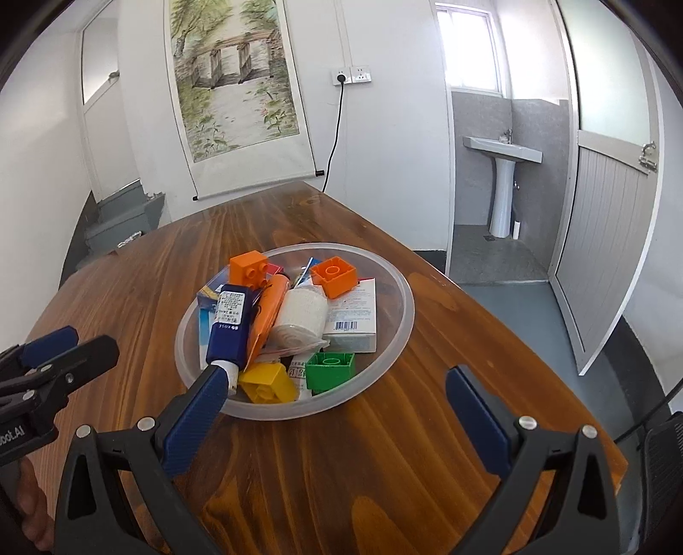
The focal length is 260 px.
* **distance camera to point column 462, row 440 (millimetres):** 145
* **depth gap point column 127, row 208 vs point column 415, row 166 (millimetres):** 342
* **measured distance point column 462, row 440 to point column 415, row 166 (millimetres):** 1207
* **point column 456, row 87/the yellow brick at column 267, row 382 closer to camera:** yellow brick at column 267, row 382
